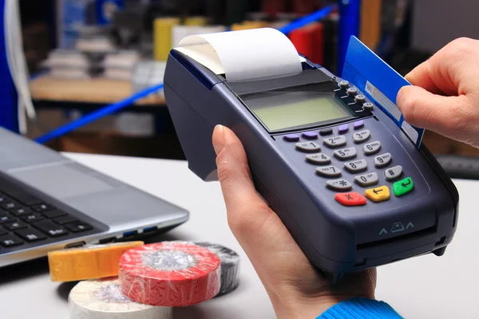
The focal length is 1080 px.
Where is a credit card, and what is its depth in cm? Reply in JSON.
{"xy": [378, 84], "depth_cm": 66.1}
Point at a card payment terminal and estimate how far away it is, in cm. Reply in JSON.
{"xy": [320, 161], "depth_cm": 61.8}
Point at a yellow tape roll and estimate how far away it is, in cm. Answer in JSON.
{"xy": [88, 261], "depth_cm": 66.7}
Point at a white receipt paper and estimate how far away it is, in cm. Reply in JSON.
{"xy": [243, 53], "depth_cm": 67.6}
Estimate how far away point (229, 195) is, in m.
0.640
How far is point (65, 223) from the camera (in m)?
0.732
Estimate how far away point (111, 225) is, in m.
0.739
